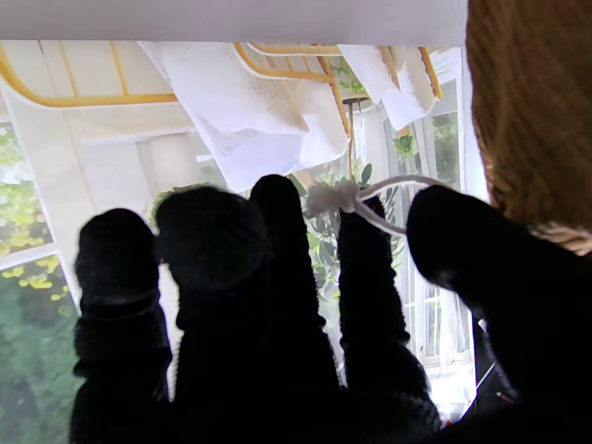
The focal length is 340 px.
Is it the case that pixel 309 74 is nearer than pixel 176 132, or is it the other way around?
pixel 176 132

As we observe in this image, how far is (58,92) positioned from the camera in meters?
0.338

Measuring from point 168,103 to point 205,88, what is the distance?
57 mm

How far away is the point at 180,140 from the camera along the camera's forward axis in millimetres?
429

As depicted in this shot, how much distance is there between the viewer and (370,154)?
2.389 feet

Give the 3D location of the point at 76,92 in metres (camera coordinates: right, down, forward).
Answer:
(-0.239, -0.140, 0.348)

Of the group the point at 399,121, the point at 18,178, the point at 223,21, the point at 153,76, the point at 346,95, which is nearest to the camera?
the point at 18,178

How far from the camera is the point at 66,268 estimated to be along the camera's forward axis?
34.9 centimetres

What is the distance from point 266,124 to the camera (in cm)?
51.1

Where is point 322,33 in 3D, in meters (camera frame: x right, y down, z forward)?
(0.038, -0.272, 0.485)

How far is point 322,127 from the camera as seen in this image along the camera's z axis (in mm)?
597

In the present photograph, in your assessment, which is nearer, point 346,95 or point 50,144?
point 50,144

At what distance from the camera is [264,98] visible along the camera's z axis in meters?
0.508

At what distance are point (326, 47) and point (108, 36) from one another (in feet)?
1.157

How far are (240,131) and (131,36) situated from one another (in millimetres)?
179

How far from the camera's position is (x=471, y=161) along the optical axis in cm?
108.2

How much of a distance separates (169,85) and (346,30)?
26.9cm

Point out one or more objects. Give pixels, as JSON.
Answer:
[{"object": "thin white drawstring cord", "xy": [332, 197]}]
